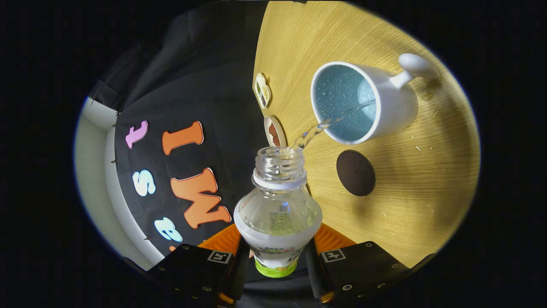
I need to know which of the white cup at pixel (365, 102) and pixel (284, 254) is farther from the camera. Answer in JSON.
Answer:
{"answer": "white cup at pixel (365, 102)"}
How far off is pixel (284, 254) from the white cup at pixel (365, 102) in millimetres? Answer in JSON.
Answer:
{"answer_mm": 205}
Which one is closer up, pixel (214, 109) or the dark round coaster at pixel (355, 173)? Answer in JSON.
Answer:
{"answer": "dark round coaster at pixel (355, 173)"}
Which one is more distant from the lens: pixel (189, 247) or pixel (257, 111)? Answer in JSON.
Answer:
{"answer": "pixel (257, 111)"}
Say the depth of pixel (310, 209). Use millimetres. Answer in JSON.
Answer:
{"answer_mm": 92}
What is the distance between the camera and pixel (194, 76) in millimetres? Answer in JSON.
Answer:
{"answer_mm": 677}
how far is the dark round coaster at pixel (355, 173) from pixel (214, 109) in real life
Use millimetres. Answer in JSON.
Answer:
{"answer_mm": 768}
